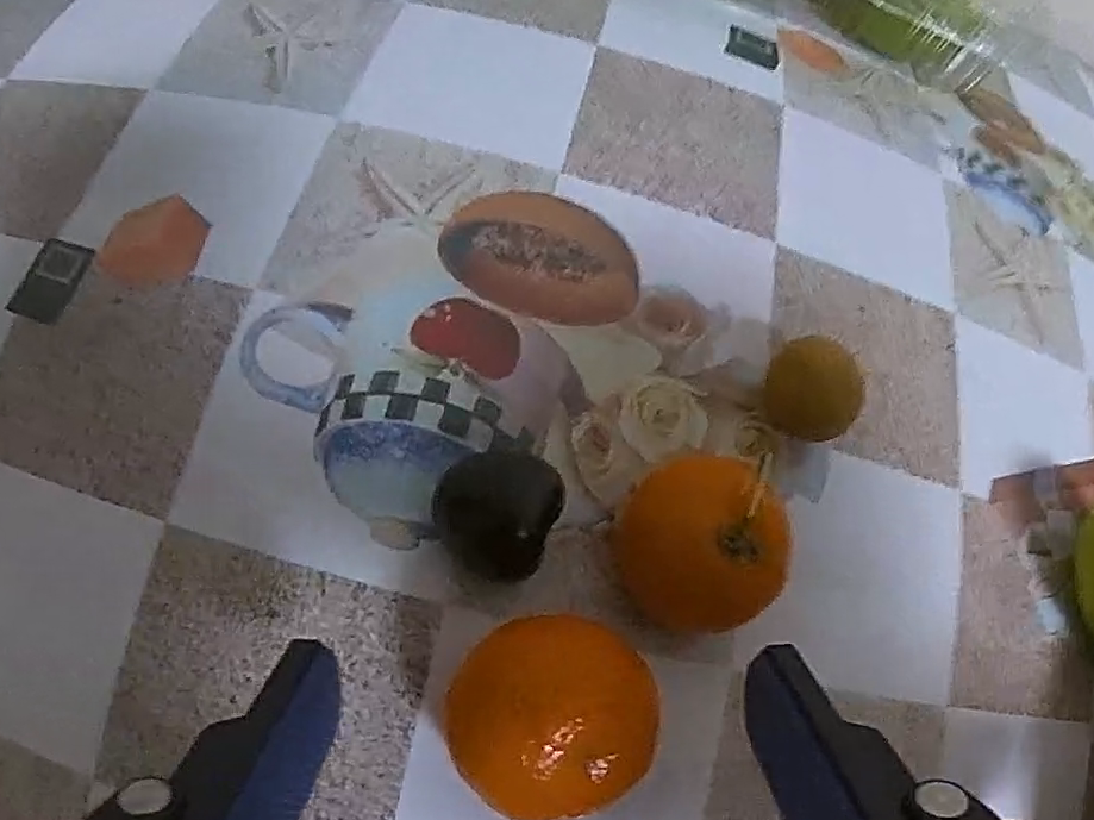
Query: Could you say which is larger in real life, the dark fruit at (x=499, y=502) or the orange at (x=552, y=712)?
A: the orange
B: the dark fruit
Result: A
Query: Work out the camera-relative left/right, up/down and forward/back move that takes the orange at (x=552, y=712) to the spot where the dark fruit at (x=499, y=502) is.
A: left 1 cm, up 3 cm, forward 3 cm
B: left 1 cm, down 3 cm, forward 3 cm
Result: A
